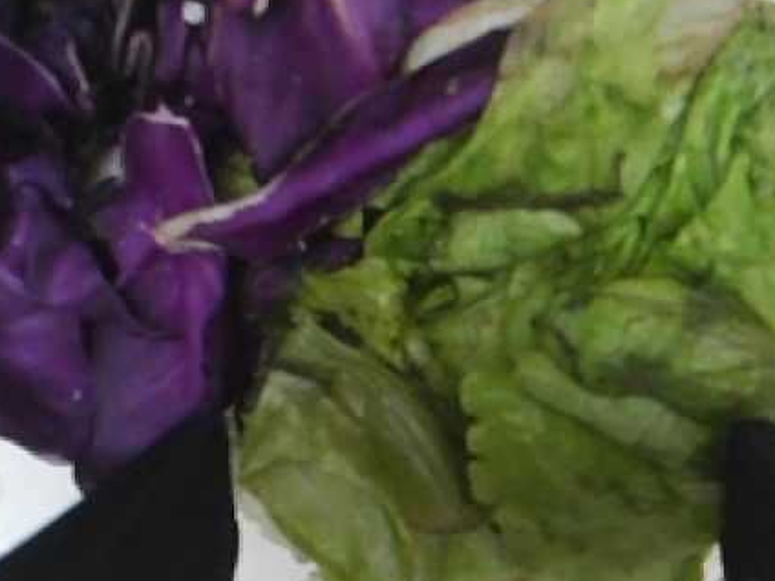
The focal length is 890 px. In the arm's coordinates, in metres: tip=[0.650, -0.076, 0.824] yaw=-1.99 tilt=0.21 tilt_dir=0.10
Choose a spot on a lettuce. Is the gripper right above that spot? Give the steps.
Lettuce: pixel (622, 326)
Where the gripper would land: (482, 481)
Gap right in the image ≈ 0.018 m
Gap up in the image ≈ 0.024 m
Image right, in the arm's axes = (cos(yaw), sin(yaw)) = (cos(-1.99), sin(-1.99)) = (-0.407, -0.913)
Image up, in the arm's axes = (-sin(yaw), cos(yaw)) = (0.913, -0.407)
Move = gap right × image right + gap up × image up = 0.018 × (-0.407, -0.913) + 0.024 × (0.913, -0.407) = (0.015, -0.026) m
Target = tip + move = (0.650, -0.076) + (0.015, -0.026) = (0.665, -0.102) m
Length of the move = √(0.015² + (-0.026)²) = 0.030 m
Lined up (within 0.02 m)? 0.030 ≥ 0.02, so no
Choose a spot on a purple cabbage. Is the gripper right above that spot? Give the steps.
Purple cabbage: pixel (95, 106)
Where the gripper would land: (482, 481)
Gap right in the image ≈ -0.058 m
Gap up in the image ≈ 0.050 m
Image right, in the arm's axes = (cos(yaw), sin(yaw)) = (cos(-1.99), sin(-1.99)) = (-0.407, -0.913)
Image up, in the arm's axes = (-sin(yaw), cos(yaw)) = (0.913, -0.407)
Move = gap right × image right + gap up × image up = -0.058 × (-0.407, -0.913) + 0.050 × (0.913, -0.407) = (0.069, 0.033) m
Target = tip + move = (0.650, -0.076) + (0.069, 0.033) = (0.719, -0.043) m
Length of the move = √(0.069² + 0.033²) = 0.076 m
Lined up (within 0.02 m)? 0.076 ≥ 0.02, so no
